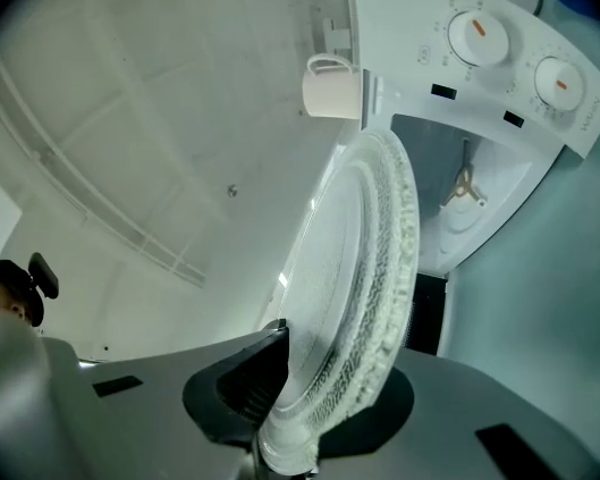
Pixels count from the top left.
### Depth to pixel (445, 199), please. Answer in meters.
0.316 meters

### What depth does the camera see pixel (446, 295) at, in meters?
0.290 meters

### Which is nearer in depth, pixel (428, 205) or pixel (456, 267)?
pixel (456, 267)

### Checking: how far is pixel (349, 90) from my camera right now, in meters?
0.184 meters

